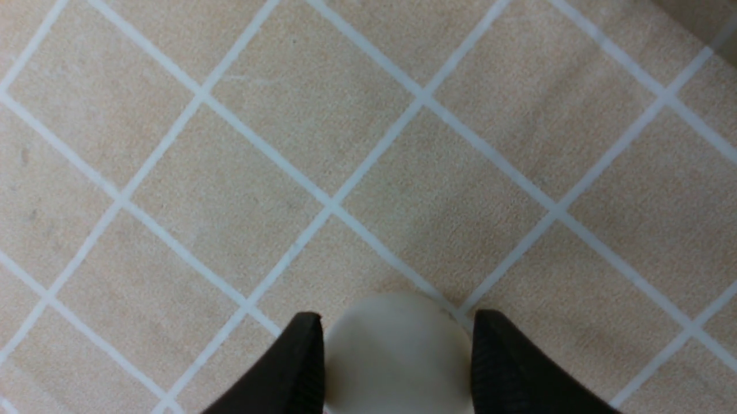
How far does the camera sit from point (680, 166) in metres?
0.14

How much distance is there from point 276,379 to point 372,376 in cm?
3.2

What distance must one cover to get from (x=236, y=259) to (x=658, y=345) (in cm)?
12.0

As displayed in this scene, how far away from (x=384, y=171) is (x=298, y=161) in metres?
0.02

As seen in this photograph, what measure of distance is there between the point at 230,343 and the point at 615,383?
110 millimetres

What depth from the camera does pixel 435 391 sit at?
115 millimetres

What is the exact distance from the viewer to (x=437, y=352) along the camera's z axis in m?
0.12

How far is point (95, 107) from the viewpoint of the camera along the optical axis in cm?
15.0

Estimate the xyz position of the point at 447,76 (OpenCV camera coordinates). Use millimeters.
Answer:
(18, -37, 139)

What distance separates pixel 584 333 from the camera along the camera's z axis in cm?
14.4

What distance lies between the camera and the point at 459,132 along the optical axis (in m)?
0.14

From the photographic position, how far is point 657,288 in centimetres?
14.1

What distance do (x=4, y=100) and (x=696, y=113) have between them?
0.19 meters

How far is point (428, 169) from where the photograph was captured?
0.14 m

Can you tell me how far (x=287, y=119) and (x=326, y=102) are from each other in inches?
0.46

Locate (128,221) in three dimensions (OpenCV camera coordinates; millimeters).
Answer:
(-73, 2, 153)

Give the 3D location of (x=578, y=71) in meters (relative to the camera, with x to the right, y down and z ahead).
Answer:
(0.051, -0.038, 0.136)

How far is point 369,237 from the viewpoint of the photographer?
14.7 cm
